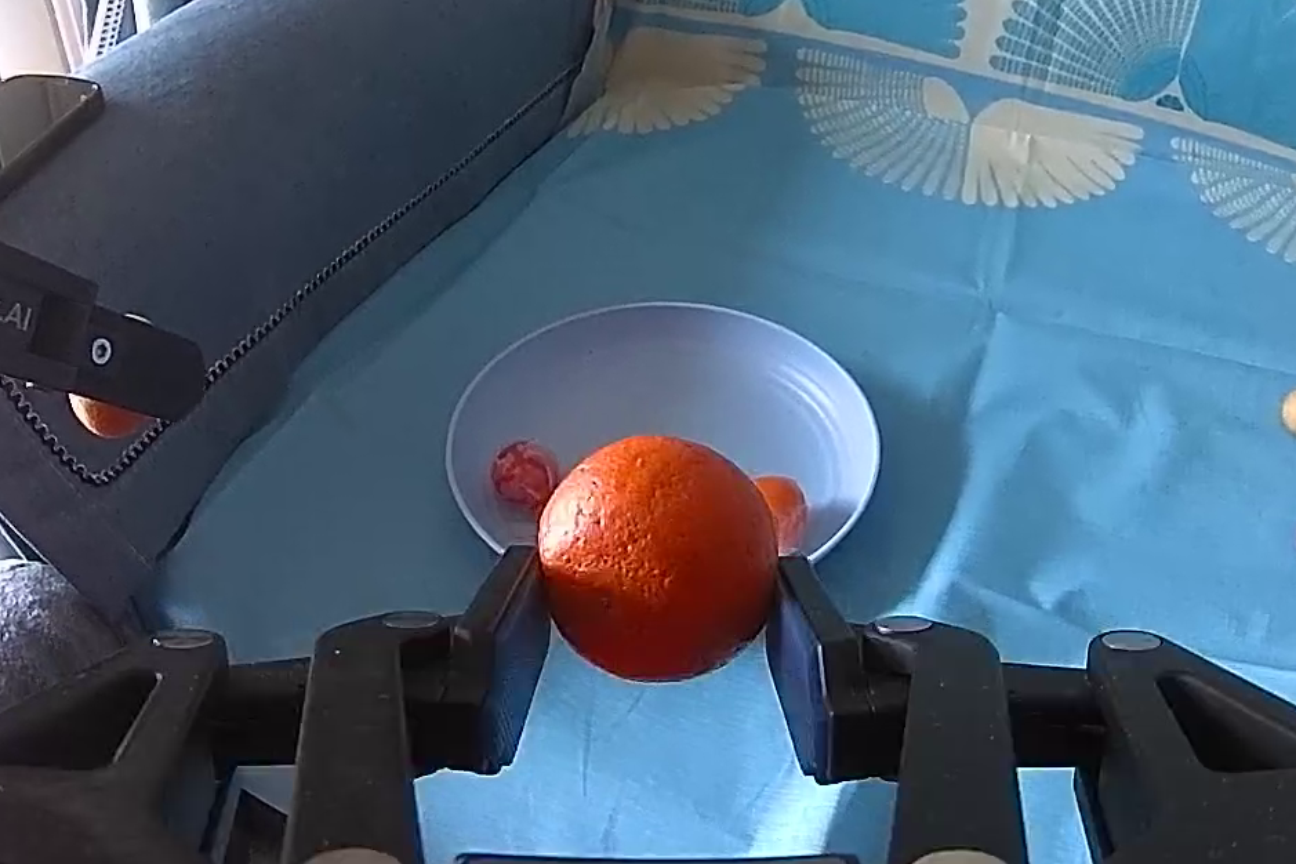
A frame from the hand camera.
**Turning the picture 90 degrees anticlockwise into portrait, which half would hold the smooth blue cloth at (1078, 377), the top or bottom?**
top

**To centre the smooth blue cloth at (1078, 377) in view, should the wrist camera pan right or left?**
right

